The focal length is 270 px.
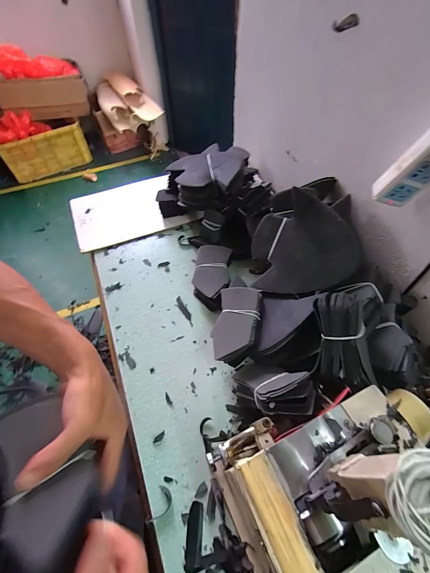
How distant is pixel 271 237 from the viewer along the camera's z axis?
541 mm

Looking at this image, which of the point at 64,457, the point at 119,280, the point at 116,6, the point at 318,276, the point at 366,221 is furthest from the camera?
the point at 116,6

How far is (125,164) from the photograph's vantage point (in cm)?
201.4

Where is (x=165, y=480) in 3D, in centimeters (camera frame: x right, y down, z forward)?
(-7.6, 29.4, 43.1)

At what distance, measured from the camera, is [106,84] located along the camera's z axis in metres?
1.71

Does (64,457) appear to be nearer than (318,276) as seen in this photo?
Yes

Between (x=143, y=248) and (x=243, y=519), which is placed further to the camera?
(x=143, y=248)

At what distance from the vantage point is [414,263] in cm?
49.1

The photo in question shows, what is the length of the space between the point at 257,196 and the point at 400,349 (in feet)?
1.26

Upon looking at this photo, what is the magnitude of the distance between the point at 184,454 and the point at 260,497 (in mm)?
172

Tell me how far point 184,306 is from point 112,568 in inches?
16.18

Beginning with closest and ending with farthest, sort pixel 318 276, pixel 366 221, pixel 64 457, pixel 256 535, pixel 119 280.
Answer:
pixel 64 457 < pixel 256 535 < pixel 318 276 < pixel 366 221 < pixel 119 280

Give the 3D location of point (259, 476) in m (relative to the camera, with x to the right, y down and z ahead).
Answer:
(0.051, 0.216, 0.324)

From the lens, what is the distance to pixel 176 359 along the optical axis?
0.54 m

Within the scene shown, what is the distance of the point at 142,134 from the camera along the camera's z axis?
1947 millimetres

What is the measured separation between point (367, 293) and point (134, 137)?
2048mm

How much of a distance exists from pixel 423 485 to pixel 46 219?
2000 mm

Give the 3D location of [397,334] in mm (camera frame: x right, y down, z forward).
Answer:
(293, 75, 446)

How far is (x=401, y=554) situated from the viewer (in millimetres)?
285

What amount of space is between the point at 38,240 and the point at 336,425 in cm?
183.1

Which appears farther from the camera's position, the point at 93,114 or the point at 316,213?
the point at 93,114

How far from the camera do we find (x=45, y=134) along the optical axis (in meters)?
1.71

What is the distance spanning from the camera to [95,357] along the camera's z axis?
31.0cm
